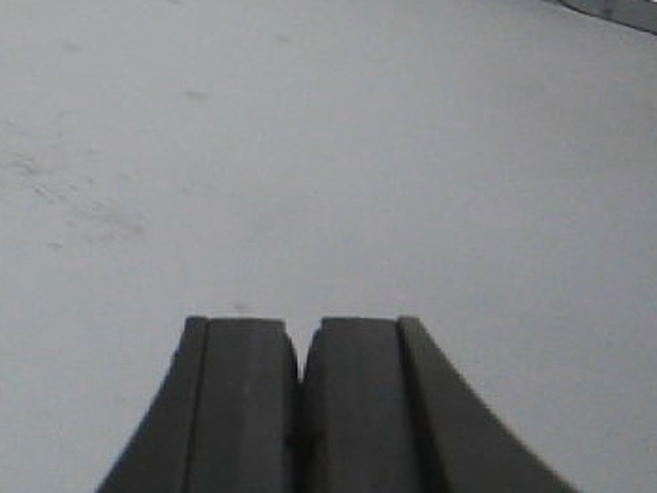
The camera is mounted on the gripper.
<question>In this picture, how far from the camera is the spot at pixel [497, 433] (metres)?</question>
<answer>around 0.12 m</answer>
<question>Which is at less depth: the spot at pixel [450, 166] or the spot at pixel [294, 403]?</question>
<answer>the spot at pixel [294, 403]</answer>
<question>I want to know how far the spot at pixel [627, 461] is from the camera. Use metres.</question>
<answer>around 1.41 m</answer>
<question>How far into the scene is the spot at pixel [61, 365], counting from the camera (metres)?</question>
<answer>around 1.35 m</answer>
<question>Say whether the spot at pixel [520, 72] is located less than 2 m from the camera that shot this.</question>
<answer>no</answer>
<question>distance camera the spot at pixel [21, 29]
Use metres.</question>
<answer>around 2.23 m</answer>
